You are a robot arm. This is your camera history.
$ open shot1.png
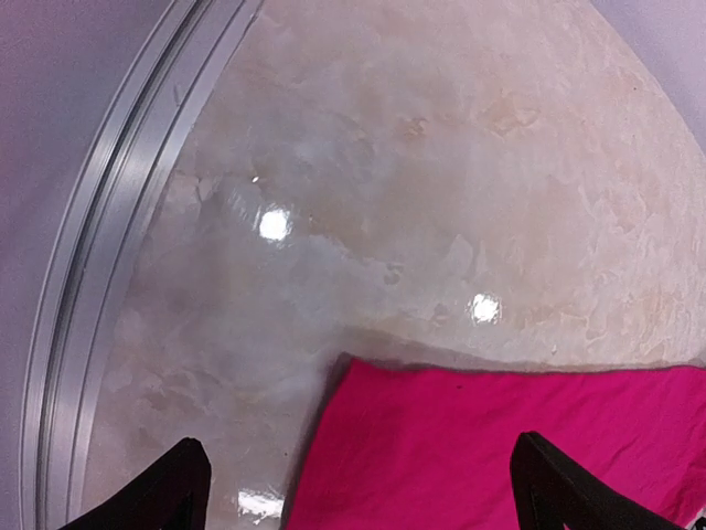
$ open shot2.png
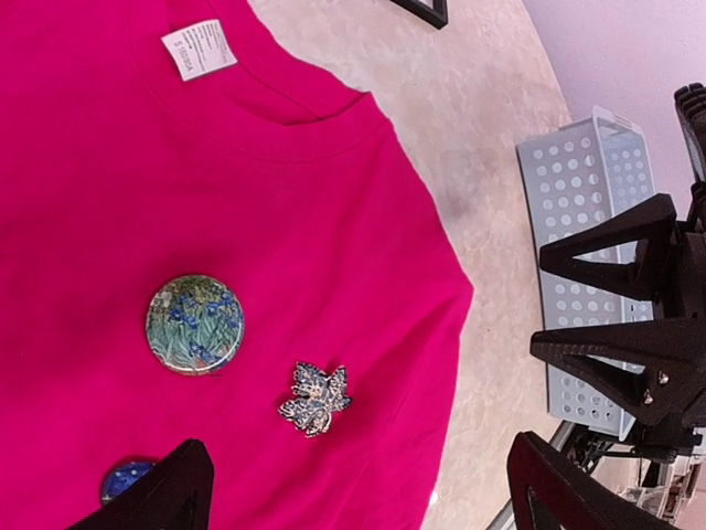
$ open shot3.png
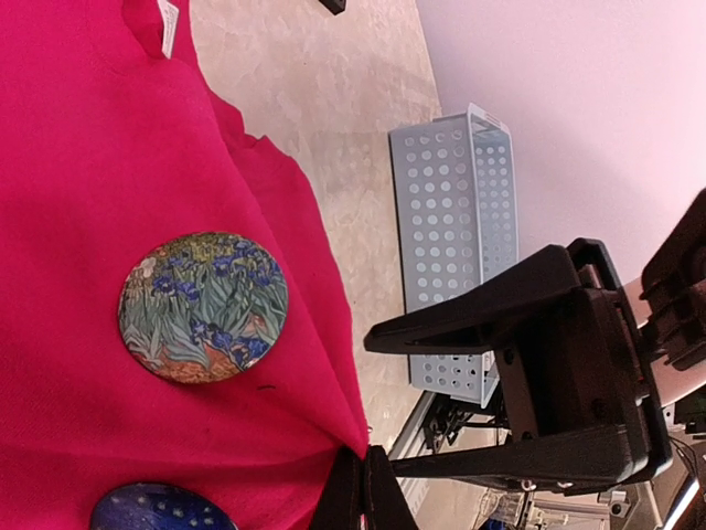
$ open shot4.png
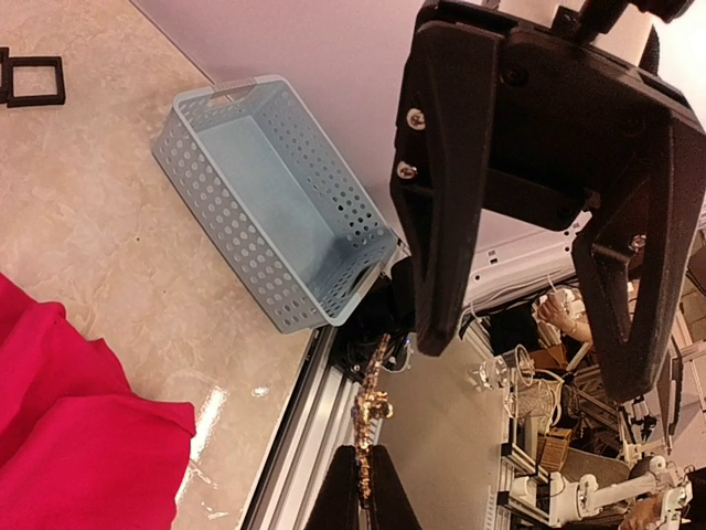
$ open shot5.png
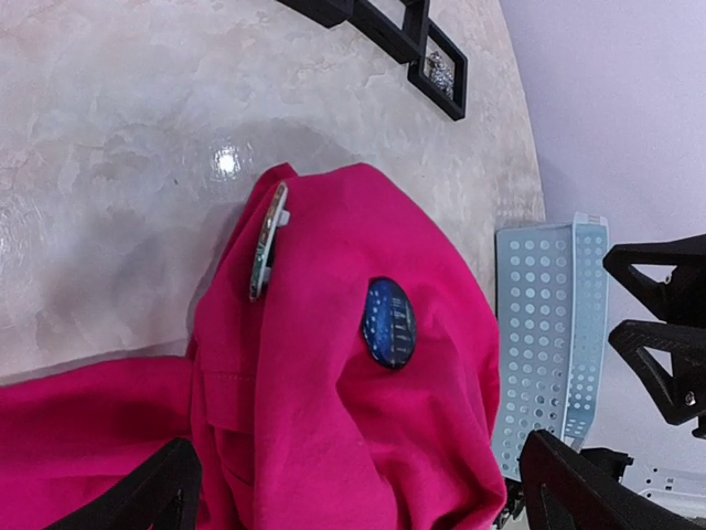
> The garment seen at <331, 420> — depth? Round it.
about 11cm
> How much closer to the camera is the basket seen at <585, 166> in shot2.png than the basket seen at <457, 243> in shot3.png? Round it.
7cm
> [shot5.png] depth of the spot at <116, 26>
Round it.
about 12cm
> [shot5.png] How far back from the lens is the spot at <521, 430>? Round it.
about 34cm
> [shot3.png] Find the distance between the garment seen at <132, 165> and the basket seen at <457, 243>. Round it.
about 28cm
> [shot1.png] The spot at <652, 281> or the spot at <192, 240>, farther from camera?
the spot at <652, 281>
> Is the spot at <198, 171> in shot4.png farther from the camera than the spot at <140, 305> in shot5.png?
yes
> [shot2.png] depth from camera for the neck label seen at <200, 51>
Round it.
about 16cm
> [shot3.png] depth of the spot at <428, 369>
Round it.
about 38cm
